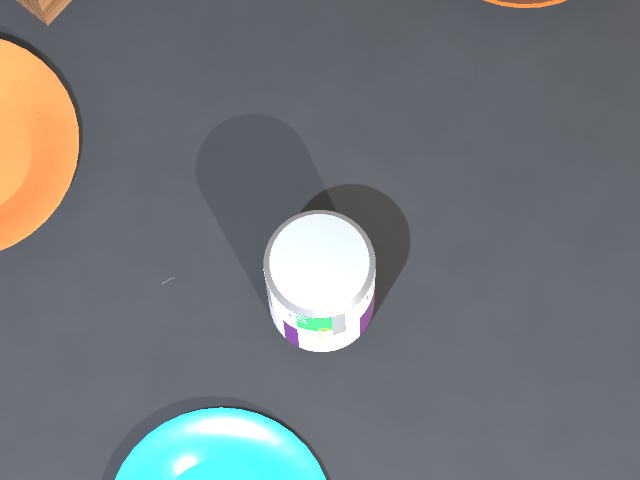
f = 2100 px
the can near <320, 280> range from camera	1.4 m.
distance camera to the spot at pixel <57, 415>	1.5 m.
the spot at pixel <165, 28> depth estimate	1.5 m.
range to the spot at pixel <352, 37>	1.5 m.
depth of the spot at pixel <160, 463>	1.4 m.
the spot at pixel <350, 251> z-depth	1.4 m.
